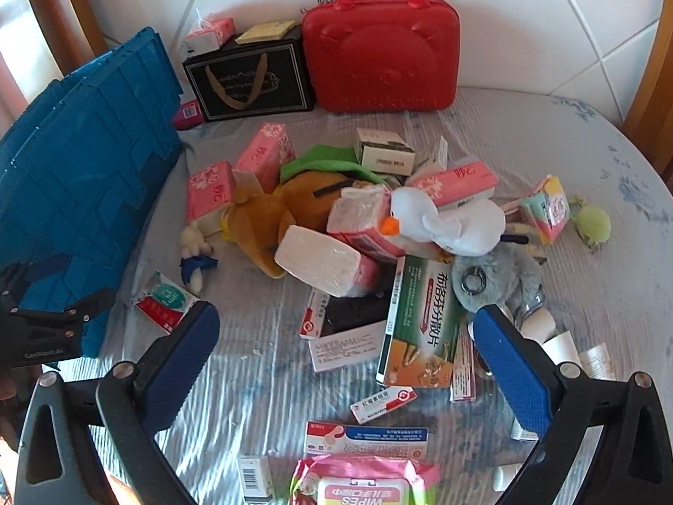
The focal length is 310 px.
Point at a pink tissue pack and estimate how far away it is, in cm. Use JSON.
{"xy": [256, 170], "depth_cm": 44.4}
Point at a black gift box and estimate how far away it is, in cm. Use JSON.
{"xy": [237, 79], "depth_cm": 60.2}
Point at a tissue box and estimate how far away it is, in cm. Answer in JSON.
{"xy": [212, 186], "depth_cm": 48.7}
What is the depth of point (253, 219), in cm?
35.8
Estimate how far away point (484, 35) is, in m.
0.57
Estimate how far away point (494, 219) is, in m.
0.29
